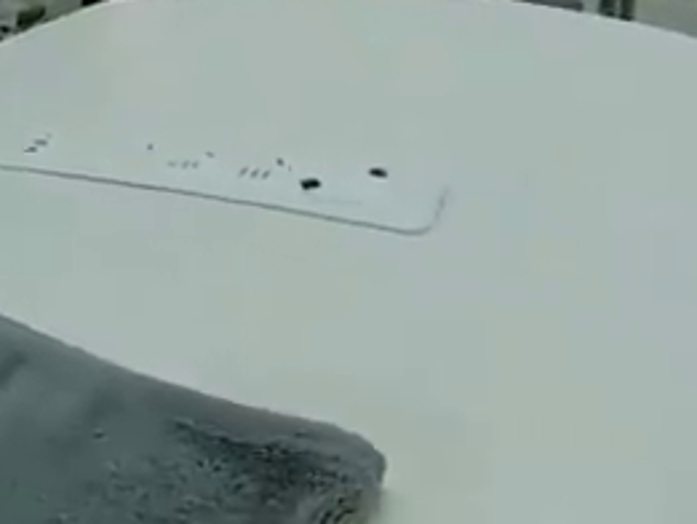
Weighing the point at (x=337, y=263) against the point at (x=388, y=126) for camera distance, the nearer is the point at (x=337, y=263).
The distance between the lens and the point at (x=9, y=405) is 0.143 m.
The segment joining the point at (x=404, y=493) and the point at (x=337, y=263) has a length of 0.101 m.
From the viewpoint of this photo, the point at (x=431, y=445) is 0.150 m away.
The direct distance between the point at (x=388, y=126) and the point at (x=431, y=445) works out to 0.218 m.
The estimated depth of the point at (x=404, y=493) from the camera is 0.137 m.
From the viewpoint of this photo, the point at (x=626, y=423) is 0.153 m away.
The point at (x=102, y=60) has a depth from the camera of 0.513 m.
